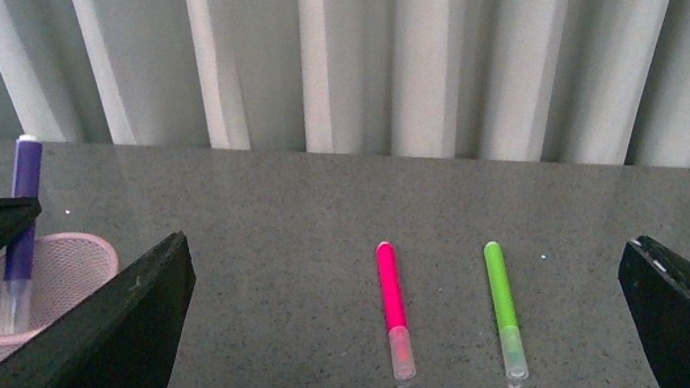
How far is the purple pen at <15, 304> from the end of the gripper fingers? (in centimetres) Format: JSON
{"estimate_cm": 33.4}
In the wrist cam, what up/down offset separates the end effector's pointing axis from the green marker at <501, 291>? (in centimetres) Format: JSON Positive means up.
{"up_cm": -26.1}
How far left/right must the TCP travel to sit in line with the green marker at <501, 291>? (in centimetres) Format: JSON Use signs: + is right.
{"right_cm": 11.3}
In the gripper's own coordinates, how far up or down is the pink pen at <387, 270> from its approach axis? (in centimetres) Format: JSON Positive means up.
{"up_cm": -26.3}
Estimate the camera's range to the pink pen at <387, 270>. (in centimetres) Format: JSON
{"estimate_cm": 45.6}
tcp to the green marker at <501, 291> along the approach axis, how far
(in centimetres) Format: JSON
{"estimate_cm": 23.4}
